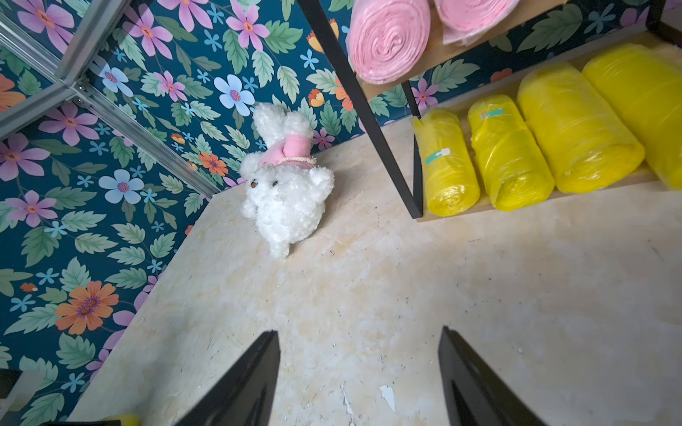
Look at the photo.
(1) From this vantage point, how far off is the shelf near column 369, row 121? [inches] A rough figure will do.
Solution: 8
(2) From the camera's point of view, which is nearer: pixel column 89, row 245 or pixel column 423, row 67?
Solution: pixel column 423, row 67
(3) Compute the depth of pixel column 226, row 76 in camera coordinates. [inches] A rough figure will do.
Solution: 20
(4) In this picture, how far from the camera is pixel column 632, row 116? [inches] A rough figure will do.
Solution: 8
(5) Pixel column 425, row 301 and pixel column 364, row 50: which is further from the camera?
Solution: pixel column 425, row 301
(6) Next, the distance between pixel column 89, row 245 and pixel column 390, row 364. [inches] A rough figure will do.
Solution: 29
